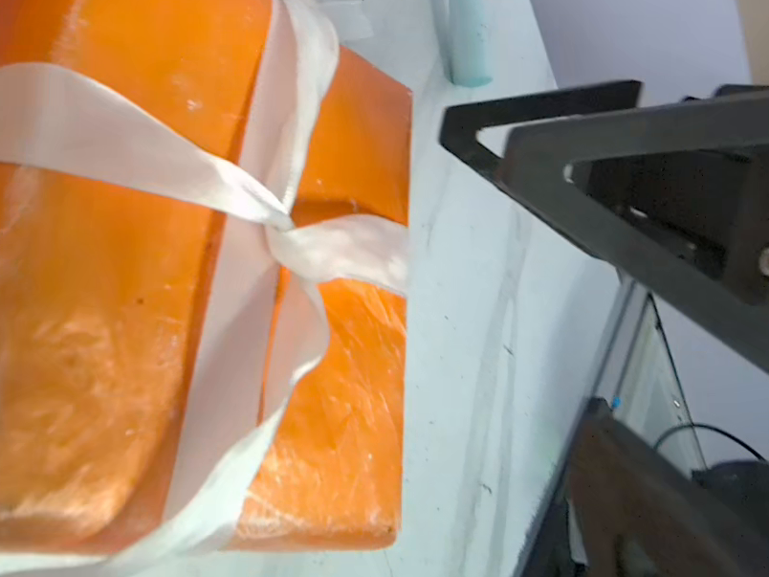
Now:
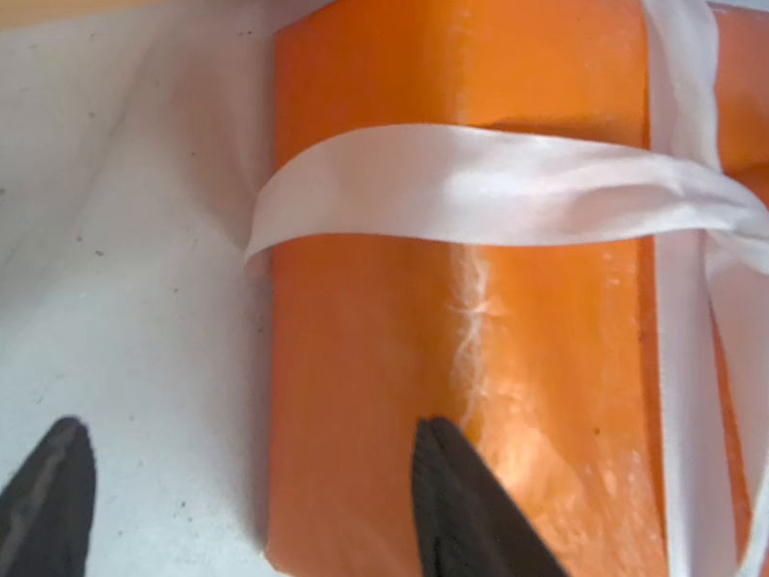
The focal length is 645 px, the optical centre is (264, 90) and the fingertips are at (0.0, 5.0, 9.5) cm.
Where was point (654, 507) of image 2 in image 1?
[179, 388]
